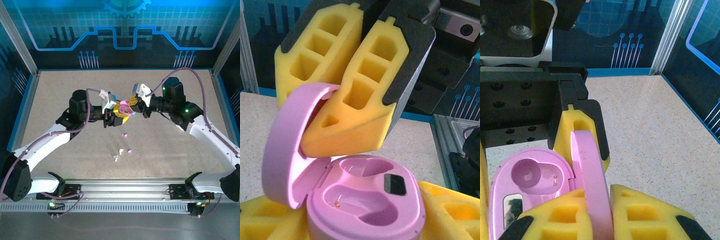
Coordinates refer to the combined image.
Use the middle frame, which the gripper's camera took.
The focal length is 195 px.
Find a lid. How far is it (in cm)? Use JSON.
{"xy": [286, 150], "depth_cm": 4.7}
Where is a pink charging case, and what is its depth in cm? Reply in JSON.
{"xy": [366, 205], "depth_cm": 6.9}
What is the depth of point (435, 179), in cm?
47.7
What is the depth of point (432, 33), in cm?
7.8
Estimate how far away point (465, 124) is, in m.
0.712
